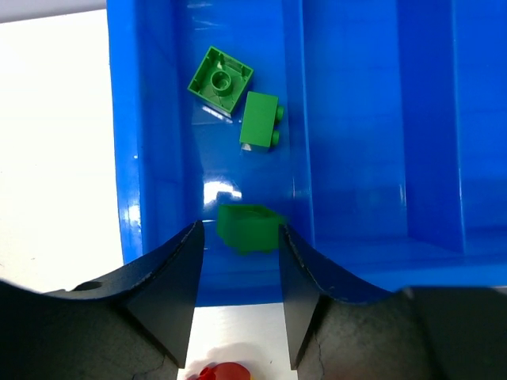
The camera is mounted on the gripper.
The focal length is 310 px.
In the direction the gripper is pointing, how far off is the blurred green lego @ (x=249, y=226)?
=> 12 millimeters
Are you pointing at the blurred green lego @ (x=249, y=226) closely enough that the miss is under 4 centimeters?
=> yes
